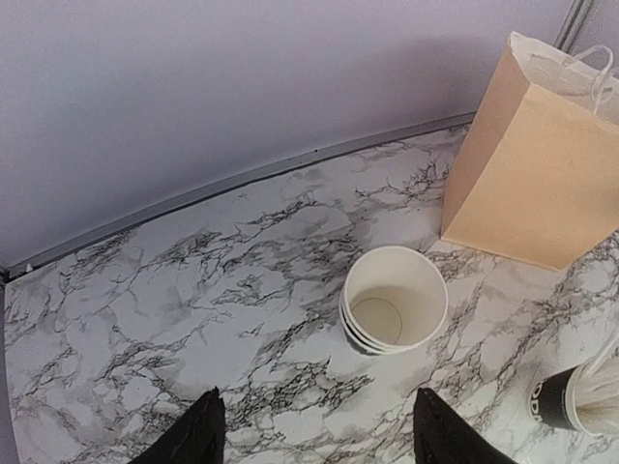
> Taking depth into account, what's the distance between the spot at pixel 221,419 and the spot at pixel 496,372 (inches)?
15.0 in
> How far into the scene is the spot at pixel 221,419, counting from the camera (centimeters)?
9.3 cm
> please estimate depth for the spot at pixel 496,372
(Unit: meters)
0.348 m
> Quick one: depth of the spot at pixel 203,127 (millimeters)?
406 mm
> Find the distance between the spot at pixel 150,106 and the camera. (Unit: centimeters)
34.5 cm
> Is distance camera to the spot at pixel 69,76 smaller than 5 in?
No
